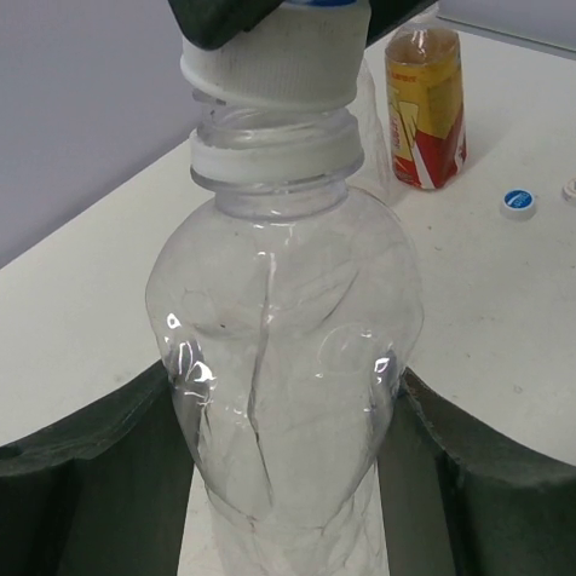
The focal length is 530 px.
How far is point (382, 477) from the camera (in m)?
0.12
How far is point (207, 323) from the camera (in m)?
0.10
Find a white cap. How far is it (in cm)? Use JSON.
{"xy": [284, 65], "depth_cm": 7.8}
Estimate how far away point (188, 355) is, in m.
0.10
